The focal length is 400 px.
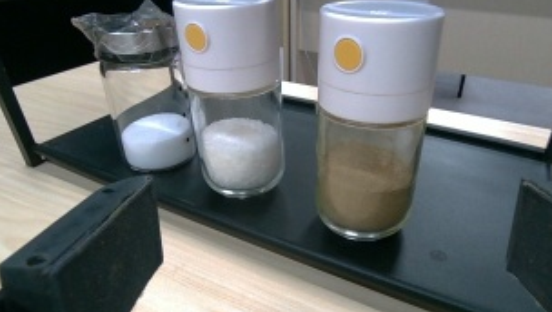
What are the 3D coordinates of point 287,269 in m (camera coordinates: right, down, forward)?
(0.007, 0.068, 0.235)

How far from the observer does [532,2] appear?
1.270 m

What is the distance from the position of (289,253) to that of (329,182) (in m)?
0.048

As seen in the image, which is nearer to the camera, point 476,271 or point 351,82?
point 351,82

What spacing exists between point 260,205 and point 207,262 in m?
0.053

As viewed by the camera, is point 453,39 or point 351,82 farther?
point 453,39

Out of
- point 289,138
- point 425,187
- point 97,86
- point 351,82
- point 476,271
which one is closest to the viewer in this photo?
point 351,82

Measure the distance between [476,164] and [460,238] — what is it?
9.7 centimetres

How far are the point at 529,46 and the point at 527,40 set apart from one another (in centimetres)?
2.0

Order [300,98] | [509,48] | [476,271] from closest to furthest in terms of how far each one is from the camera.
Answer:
[476,271] → [300,98] → [509,48]

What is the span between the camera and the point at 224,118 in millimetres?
243

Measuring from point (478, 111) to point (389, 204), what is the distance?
80.94 inches

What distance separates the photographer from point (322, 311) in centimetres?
20.7

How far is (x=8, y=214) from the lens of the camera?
0.288m

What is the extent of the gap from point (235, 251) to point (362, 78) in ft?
0.443

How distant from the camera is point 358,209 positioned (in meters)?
0.218

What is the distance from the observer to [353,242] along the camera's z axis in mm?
237

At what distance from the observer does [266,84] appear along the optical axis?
0.237 metres

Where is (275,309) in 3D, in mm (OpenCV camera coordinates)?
(0, 82, 210)

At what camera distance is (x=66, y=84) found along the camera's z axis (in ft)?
1.716

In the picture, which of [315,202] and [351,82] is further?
[315,202]

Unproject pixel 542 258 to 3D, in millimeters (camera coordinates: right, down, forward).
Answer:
(60, 23, 84)

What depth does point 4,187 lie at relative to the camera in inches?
12.55
